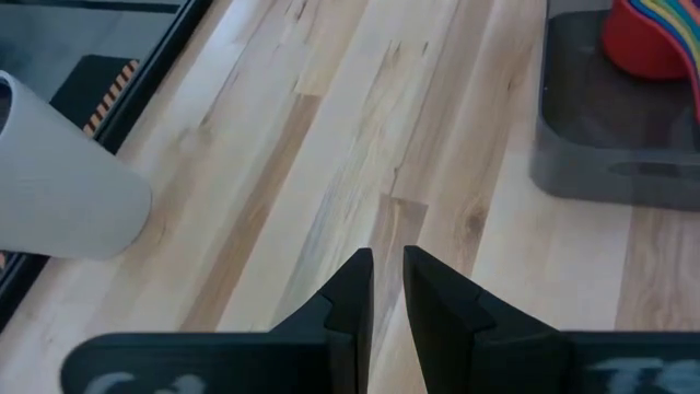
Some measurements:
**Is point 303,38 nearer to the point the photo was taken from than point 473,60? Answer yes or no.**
no

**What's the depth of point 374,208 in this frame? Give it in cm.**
about 29 cm

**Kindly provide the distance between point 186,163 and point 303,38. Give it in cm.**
about 19 cm

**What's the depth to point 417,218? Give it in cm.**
about 28 cm

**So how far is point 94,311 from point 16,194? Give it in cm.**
about 14 cm

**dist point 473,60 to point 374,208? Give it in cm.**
about 16 cm

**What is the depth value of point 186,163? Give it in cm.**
about 37 cm

